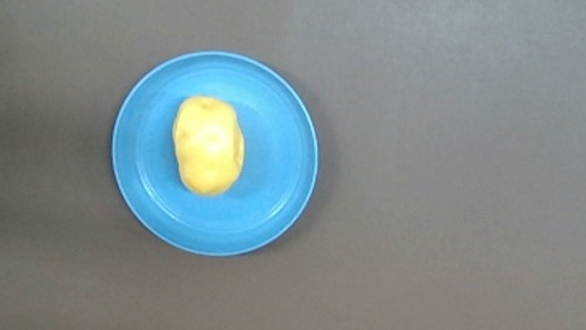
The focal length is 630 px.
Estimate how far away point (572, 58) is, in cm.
59.8
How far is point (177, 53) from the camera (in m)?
0.595
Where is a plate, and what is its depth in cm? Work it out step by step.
Position in the image: (234, 222)
Edges: (113, 153), (317, 153)
Size in pixels = 317 - 113 = 204 px
Real size: about 19.6 cm
Distance from the camera = focal length * real size / size in pixels = 630 * 19.6 / 204 = 60.5 cm
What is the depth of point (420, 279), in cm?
64.8
